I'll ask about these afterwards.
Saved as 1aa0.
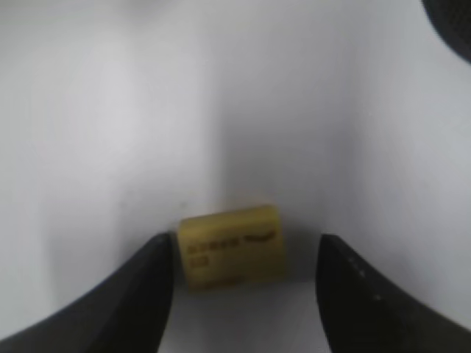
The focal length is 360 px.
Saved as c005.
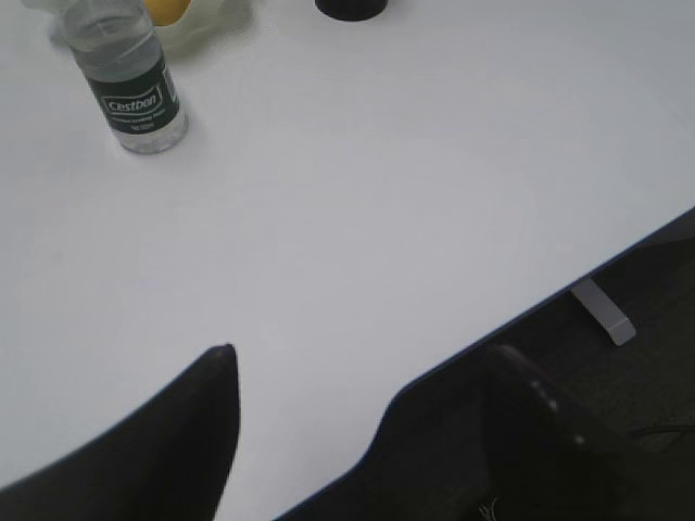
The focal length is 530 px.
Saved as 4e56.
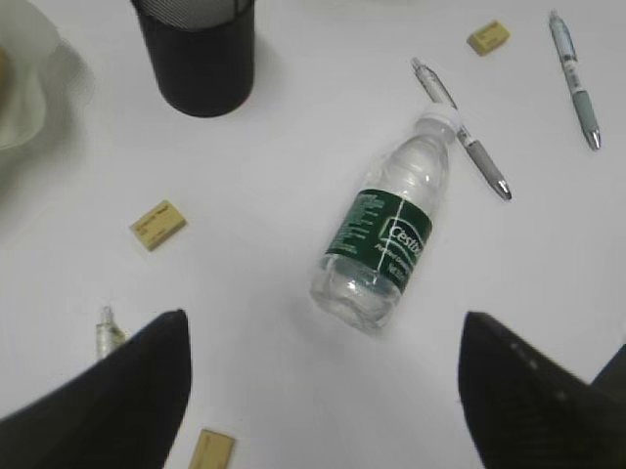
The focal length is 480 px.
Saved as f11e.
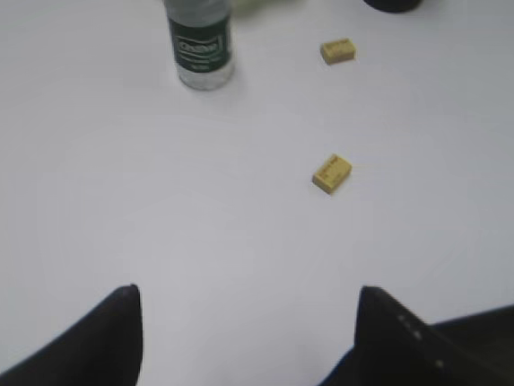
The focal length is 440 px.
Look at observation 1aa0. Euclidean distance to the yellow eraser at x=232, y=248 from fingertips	0.8 centimetres.
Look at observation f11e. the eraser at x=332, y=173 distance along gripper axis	25.6 centimetres.
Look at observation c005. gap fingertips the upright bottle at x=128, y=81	32.5 centimetres.
